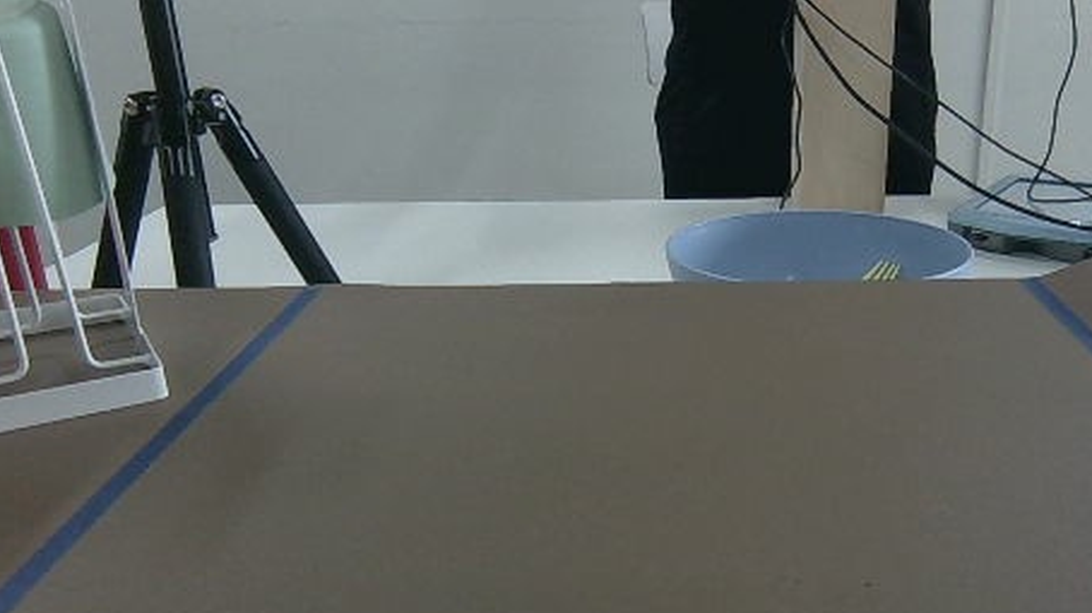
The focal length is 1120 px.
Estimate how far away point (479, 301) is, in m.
0.597
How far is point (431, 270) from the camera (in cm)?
101.5
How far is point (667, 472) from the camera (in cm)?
40.9
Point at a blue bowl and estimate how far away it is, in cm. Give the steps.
Location: (780, 243)
Edges: (667, 245), (968, 245)
Apparent size = 968 - 667 = 301 px
Physical size ≈ 19.5 cm
Depth = focal length · physical size / apparent size = 1120 · 19.5 / 301 = 72.6 cm
